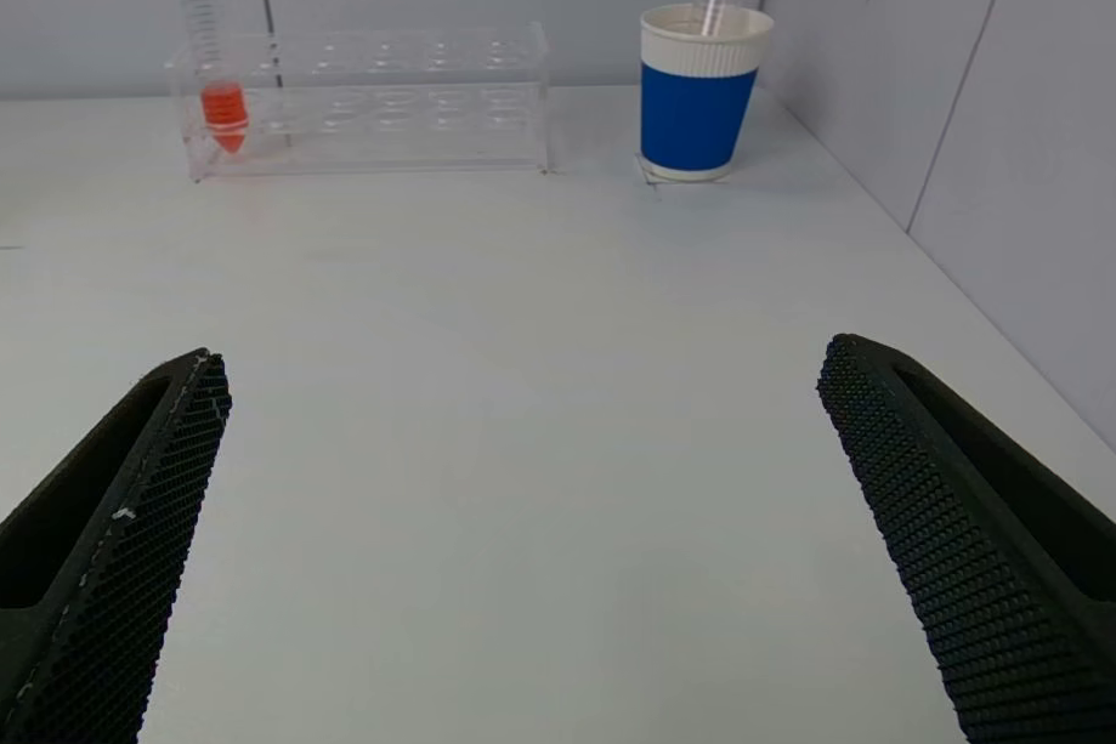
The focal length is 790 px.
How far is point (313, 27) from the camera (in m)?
0.640
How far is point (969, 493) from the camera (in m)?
0.088
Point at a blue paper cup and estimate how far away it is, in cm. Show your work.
Location: (697, 66)
Endpoints: (707, 35), (707, 180)
Size in pixels = 180 - 35 = 145 px
Real size ≈ 8.9 cm
Depth = focal length × real size / size in pixels = 790 × 8.9 / 145 = 48.5 cm
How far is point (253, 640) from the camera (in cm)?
24.9
